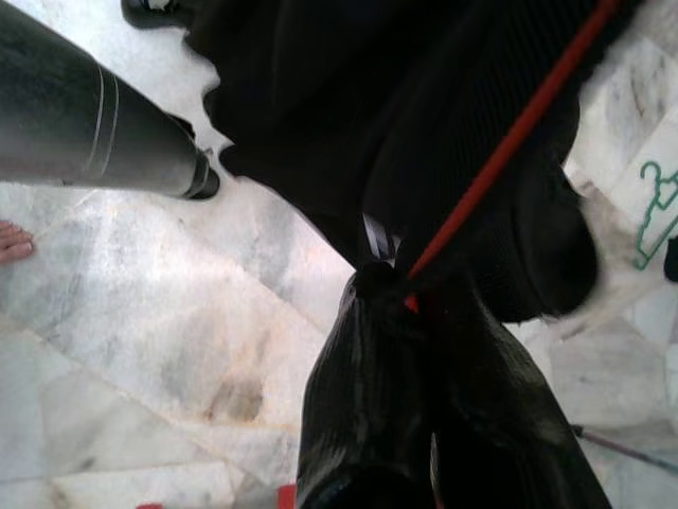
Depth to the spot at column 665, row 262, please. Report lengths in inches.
Looks like 39.3 inches.

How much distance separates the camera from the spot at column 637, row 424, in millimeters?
About 1027 millimeters.

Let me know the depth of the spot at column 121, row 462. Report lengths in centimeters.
Maybe 83.2 centimeters.

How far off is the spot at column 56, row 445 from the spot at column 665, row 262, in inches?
About 53.8 inches.

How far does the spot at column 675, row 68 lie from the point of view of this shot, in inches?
It's about 38.3 inches away.

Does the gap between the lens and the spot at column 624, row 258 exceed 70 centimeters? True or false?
True.

